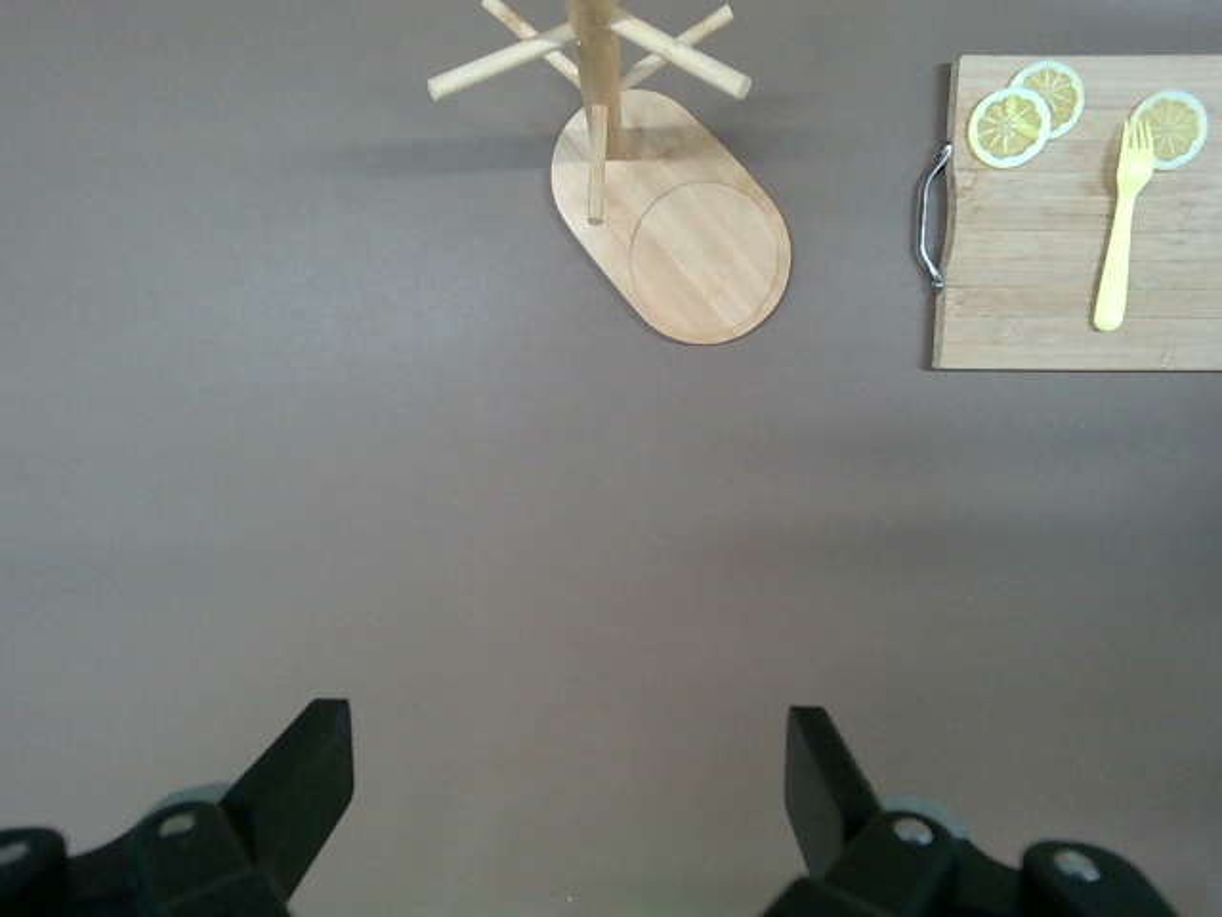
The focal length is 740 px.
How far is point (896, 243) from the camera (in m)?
0.60
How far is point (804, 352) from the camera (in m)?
0.61
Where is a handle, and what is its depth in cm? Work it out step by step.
Pixel: (1114, 281)
Edges: (1106, 332), (1128, 198)
Size in the image = sqrt((1128 - 1106)**2 + (332 - 198)**2) = 136 px
Actual size ~ 10.3 cm
Depth = focal length * actual size / size in the image = 740 * 10.3 / 136 = 56.0 cm
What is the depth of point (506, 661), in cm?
65.4
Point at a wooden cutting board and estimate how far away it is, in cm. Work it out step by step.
Pixel: (1028, 228)
Edges: (1077, 58), (1077, 369)
Size in the image = 369 - 58 = 311 px
Actual size ~ 23.7 cm
Depth = focal length * actual size / size in the image = 740 * 23.7 / 311 = 56.4 cm
